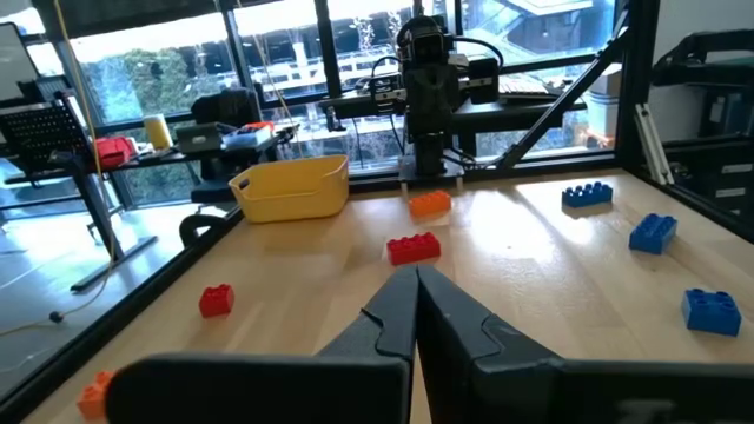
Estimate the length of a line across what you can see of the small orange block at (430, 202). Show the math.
Real span: about 7.2 cm
Edges: (409, 208), (450, 198)
Span in pixels = sqrt((450 - 409)^2 + (208 - 198)^2) = 42 px
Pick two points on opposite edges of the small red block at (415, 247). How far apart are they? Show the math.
Real span: about 6.8 cm
Edges: (388, 254), (438, 243)
Span in pixels = sqrt((438 - 388)^2 + (254 - 243)^2) = 51 px
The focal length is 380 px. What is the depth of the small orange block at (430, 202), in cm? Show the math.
Depth = focal length * real span / span in pixels = 380 * 7.2 / 42 = 65.1 cm
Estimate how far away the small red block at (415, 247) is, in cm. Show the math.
Depth = focal length * real span / span in pixels = 380 * 6.8 / 51 = 50.7 cm
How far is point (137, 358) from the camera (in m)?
0.390
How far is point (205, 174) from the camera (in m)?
2.815
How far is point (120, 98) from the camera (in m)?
3.465
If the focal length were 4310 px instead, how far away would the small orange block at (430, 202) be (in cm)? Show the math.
Depth = focal length * real span / span in pixels = 4310 * 7.2 / 42 = 738.9 cm
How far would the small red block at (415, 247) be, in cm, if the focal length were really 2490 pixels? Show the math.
Depth = focal length * real span / span in pixels = 2490 * 6.8 / 51 = 332.0 cm
